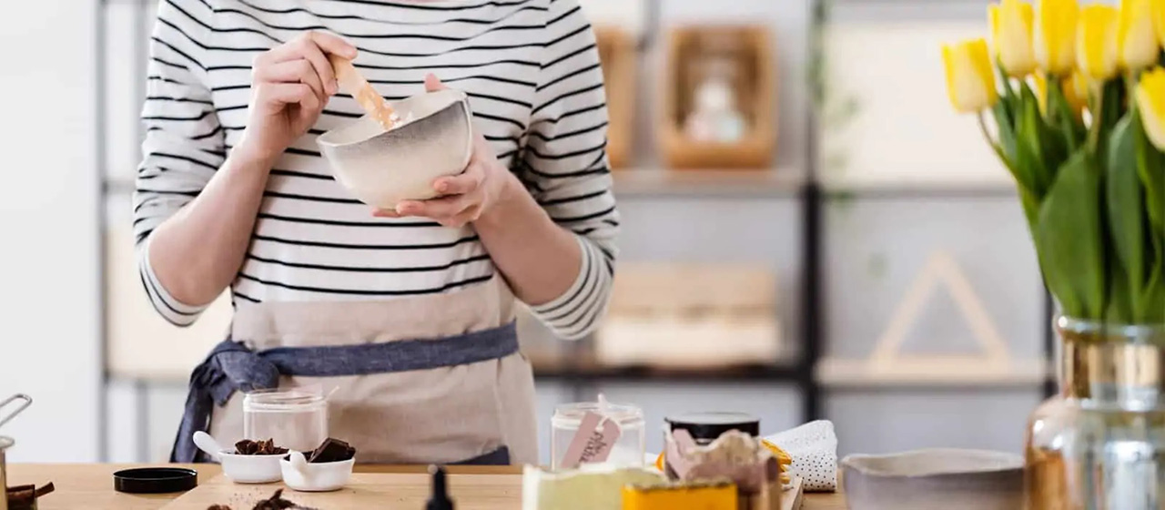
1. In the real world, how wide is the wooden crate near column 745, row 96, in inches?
8.8
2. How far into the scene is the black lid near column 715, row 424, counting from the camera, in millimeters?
1767
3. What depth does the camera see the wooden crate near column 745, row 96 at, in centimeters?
417.5
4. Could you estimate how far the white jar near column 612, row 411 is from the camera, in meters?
1.852
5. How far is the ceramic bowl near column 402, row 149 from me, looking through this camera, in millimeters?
1912
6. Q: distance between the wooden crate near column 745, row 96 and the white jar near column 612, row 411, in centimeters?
238.6
